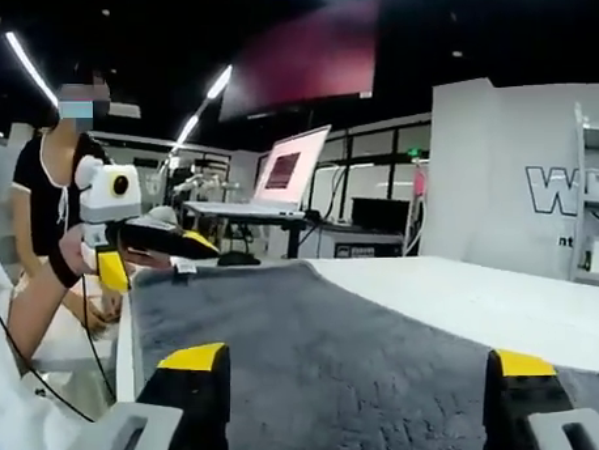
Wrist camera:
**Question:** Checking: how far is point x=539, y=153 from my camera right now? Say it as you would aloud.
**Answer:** one hundred seventy-four centimetres

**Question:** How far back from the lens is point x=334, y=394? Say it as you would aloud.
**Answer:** seventeen centimetres

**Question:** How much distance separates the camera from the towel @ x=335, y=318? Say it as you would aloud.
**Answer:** thirty-three centimetres

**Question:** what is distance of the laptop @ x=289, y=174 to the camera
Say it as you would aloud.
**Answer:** seventy-nine centimetres

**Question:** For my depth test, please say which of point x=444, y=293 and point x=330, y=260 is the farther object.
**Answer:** point x=330, y=260

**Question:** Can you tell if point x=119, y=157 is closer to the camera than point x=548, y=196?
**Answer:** no

